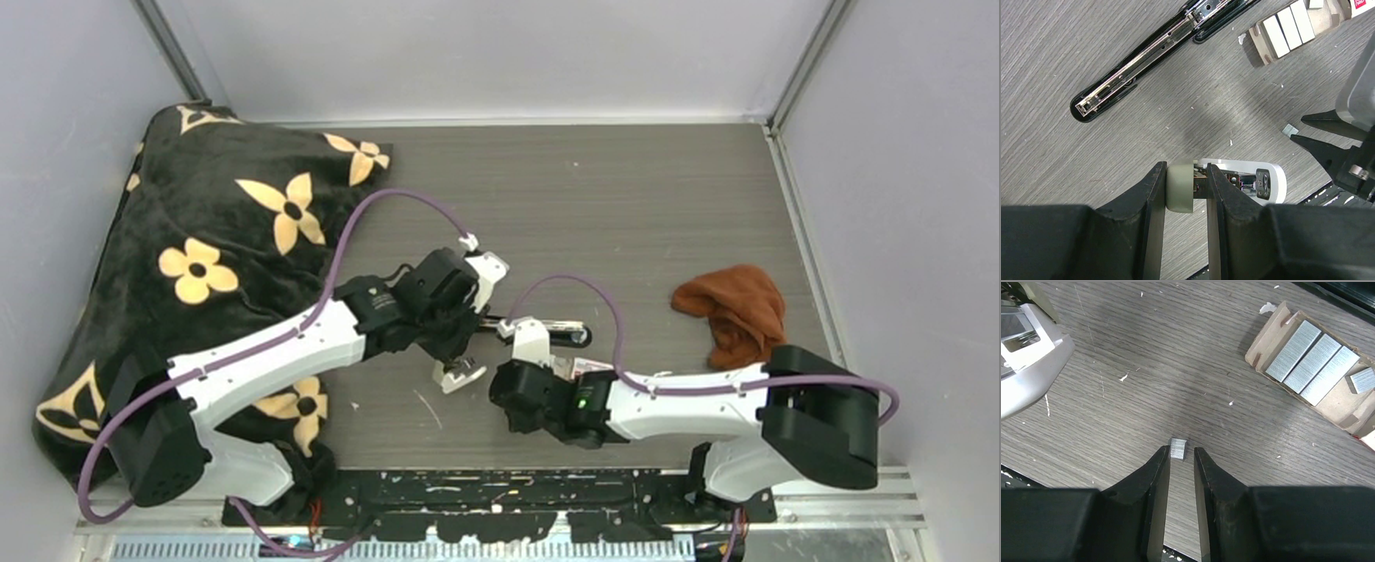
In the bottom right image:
**how about pixel (1329, 298), is it farther than 20 cm from the camera
Answer yes or no.**
No

**how about the open cardboard box seen at (1266, 340), is it farther than 18 cm from the camera
Answer yes or no.**
No

**how about pixel (1108, 350), is it farther than 40 cm from the camera
Answer yes or no.**
No

**how about pixel (1293, 467), is it farther than 7 cm from the camera
Answer yes or no.**
Yes

**how about pixel (1150, 507), is it farther than 9 cm from the camera
Answer yes or no.**
No

**how about pixel (1171, 443), is it farther than 40 cm from the camera
Answer yes or no.**
No

